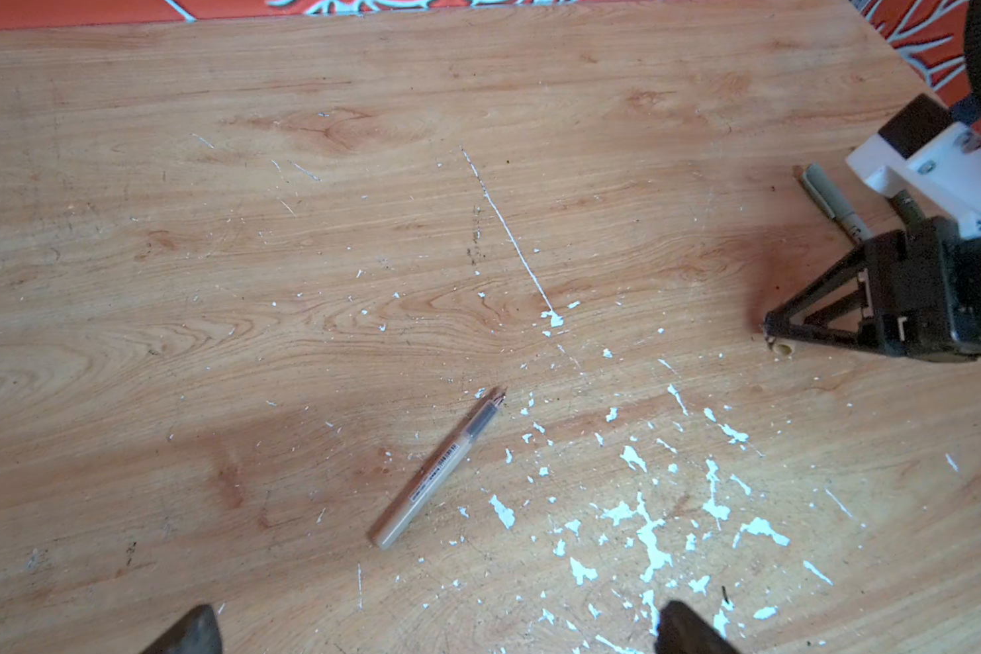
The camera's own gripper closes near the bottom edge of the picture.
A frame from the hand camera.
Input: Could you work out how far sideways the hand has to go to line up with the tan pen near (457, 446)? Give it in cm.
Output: 1.7 cm right
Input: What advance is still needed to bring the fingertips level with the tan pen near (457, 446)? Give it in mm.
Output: 171 mm
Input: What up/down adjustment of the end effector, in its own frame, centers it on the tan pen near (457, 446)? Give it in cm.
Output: 7.8 cm down
